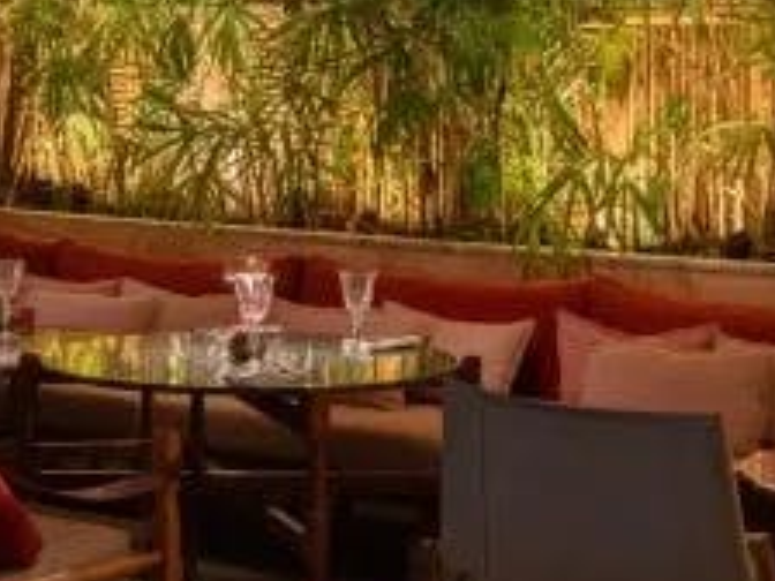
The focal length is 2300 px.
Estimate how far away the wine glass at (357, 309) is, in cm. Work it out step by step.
Edges: (361, 269), (357, 351)
True size ≈ 21.0 cm
Apparent size = √((361 - 357)² + (351 - 269)²) = 82 px
Depth = focal length × true size / apparent size = 2300 × 21.0 / 82 = 589.0 cm
